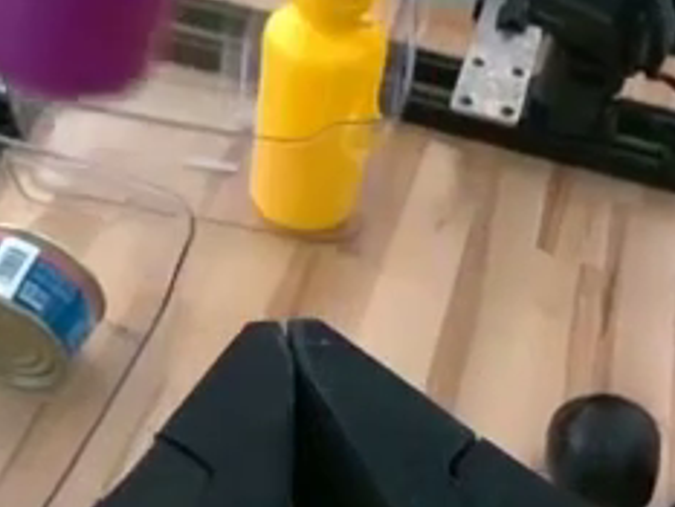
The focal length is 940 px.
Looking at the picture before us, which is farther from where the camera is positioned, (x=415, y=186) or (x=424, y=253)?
(x=415, y=186)

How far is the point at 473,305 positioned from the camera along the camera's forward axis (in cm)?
58.9

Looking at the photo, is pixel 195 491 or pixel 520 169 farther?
pixel 520 169

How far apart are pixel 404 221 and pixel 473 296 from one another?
0.237 ft

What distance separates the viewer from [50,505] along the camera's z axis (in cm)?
45.6

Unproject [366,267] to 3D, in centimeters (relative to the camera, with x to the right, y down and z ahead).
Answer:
(1.6, 0.8, 60.1)

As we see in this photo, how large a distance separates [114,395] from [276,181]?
0.549 ft

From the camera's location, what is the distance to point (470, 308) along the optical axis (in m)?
0.59

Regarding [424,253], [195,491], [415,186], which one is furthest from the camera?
[415,186]

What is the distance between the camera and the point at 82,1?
277 millimetres

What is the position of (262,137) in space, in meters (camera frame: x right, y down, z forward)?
(-0.048, -0.071, 0.573)

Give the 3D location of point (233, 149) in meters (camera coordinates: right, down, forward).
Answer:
(-0.076, -0.074, 0.663)

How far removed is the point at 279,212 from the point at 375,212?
0.232ft

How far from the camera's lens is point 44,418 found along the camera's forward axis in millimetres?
489

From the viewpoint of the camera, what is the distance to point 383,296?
0.58m

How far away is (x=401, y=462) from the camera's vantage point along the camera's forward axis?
0.07 meters

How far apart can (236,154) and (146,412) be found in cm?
22.2

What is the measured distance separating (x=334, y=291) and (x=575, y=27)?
227mm

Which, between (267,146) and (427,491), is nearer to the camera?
(427,491)

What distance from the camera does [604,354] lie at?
578 mm

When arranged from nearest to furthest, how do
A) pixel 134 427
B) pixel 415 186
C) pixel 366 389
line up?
1. pixel 366 389
2. pixel 134 427
3. pixel 415 186

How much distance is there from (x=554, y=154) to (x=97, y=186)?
1.070 ft

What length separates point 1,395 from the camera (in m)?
0.49
